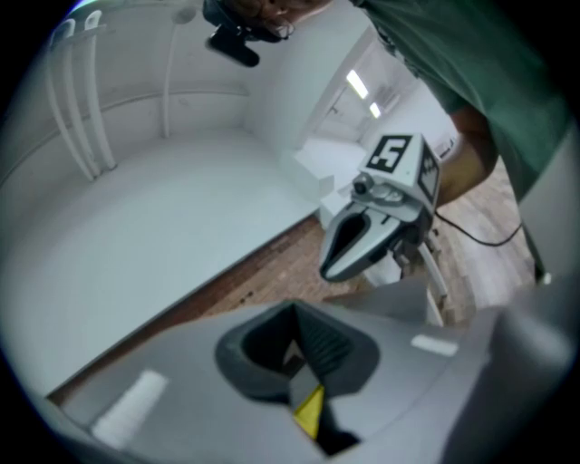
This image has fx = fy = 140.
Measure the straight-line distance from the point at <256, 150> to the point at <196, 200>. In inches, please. about 38.4 in
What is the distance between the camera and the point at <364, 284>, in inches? about 52.4 in
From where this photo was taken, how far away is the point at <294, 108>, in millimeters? about 1096 mm
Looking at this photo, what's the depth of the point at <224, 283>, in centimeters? about 79.9 cm
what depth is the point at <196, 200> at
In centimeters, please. about 83.8 cm
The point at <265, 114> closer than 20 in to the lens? no
